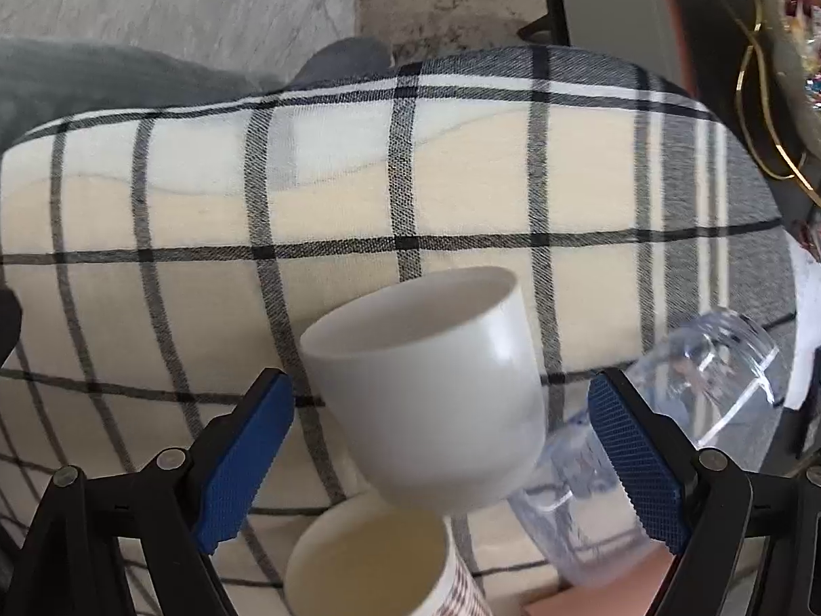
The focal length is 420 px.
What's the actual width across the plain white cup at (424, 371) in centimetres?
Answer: 5.7
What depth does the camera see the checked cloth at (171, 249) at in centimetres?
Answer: 13.9
